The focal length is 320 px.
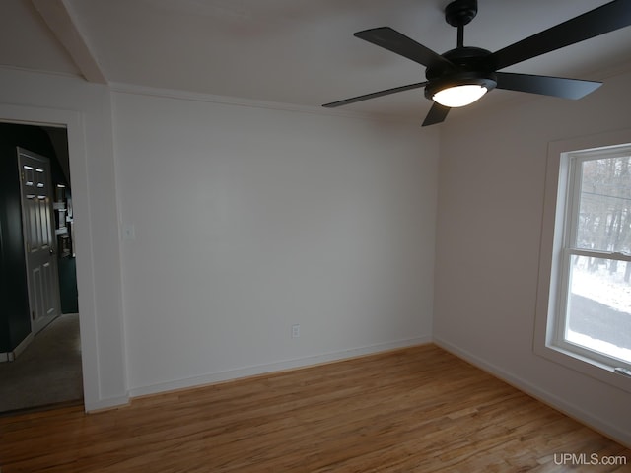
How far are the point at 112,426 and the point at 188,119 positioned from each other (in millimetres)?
2346

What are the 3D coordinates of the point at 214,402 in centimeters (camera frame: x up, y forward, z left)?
(-133, 256, 81)

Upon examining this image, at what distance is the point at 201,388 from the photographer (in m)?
2.75

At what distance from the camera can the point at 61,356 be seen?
3305mm

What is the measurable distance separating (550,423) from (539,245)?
1311 millimetres

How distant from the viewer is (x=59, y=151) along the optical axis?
14.3 feet

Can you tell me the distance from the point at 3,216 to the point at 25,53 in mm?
2012

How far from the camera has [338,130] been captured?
10.2ft

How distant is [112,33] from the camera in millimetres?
1704

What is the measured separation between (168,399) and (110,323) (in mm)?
765

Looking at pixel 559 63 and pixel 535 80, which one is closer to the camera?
pixel 535 80

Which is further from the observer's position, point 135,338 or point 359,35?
point 135,338

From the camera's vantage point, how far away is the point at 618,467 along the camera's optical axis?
1932 millimetres

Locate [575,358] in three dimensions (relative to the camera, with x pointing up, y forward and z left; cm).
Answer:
(-90, 238, -193)

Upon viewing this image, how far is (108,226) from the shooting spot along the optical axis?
93.0 inches

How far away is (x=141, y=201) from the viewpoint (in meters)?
2.52

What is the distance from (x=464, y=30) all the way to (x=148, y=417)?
321cm

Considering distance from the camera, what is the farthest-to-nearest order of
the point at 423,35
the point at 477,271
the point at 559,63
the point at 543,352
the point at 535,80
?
the point at 477,271
the point at 543,352
the point at 559,63
the point at 423,35
the point at 535,80

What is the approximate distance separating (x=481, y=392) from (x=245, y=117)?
3.08 m

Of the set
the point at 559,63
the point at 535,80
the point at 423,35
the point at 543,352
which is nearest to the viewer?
the point at 535,80

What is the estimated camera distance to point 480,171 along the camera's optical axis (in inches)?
121

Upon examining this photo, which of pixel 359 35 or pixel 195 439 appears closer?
pixel 359 35

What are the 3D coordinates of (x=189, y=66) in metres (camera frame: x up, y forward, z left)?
(1.12, 2.11, 0.83)
